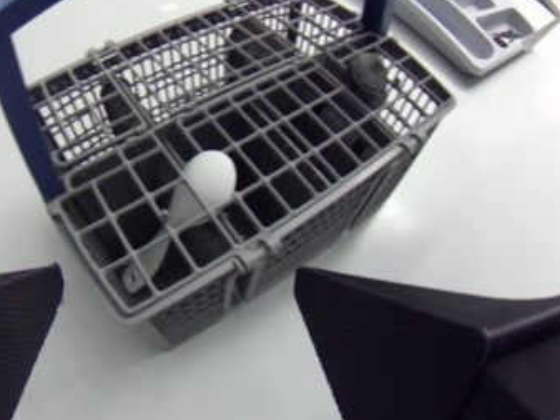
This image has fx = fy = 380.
Operator: Between the white spoon at (x=206, y=181) and point (x=275, y=284), how much farther out is the latter? Don't use digits.
Robot: One hundred two millimetres.
Operator: what depth is point (x=39, y=329) at
Don't use digits.
Robot: Eighty-four millimetres.
Operator: Would point (x=221, y=336) be more than 400 millimetres from the camera in this shot? Write 1 for yes and 0 for no.
Robot: 0
Operator: Say whether point (x=44, y=302) sits closer to the lens than point (x=346, y=178) does. Write 1 for yes and 0 for no.
Robot: 1
Operator: Quick check: how far is point (x=221, y=336) from the white spoon at (x=206, y=181)? Don't use digits.
Robot: One hundred twenty-nine millimetres.
Operator: Which has the larger depth value, point (x=437, y=274) or point (x=62, y=27)?
Robot: Point (x=62, y=27).
Operator: Distance from point (x=39, y=329) to point (x=437, y=274)? Don't use digits.
Robot: Two hundred seventy-eight millimetres.
